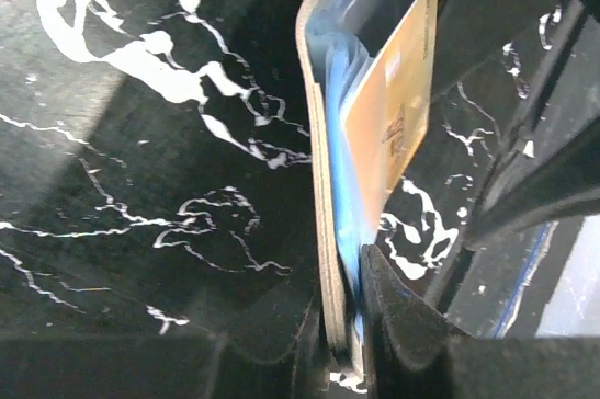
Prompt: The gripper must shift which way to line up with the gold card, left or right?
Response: Should be right.

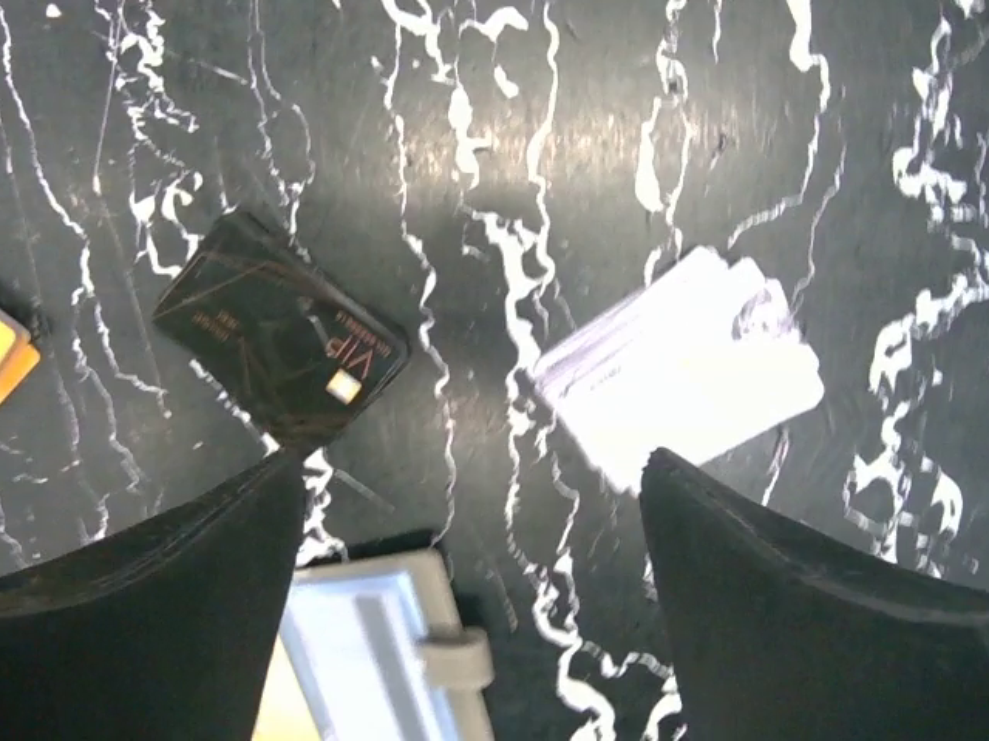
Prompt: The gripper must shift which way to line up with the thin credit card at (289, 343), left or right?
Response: Should be left.

